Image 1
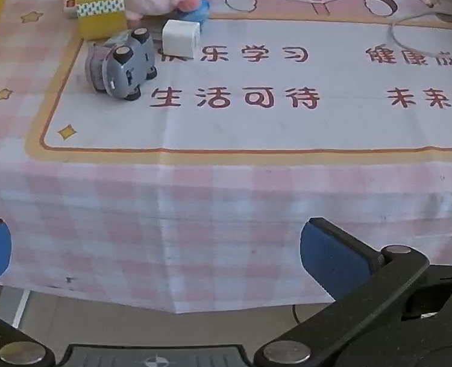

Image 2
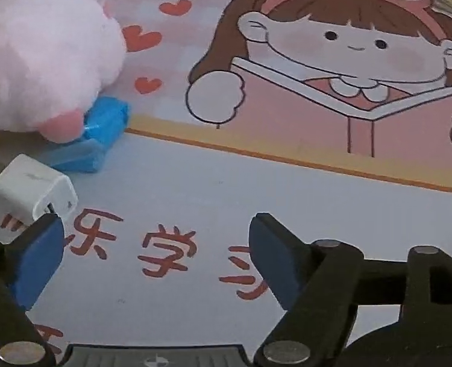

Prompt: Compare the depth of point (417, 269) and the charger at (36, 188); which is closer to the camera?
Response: point (417, 269)

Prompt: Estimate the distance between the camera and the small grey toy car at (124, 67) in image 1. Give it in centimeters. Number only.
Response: 31.8

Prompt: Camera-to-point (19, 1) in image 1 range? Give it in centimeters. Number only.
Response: 46.0

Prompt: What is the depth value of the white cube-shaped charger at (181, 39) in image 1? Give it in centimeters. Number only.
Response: 36.8

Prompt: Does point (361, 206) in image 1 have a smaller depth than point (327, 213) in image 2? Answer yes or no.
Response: no

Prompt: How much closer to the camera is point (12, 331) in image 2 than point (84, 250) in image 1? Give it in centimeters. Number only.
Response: 28.6

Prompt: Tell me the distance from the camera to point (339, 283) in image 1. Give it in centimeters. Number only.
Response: 11.0

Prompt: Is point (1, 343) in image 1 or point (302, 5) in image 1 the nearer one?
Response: point (1, 343) in image 1

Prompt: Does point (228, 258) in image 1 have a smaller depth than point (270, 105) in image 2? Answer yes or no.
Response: no

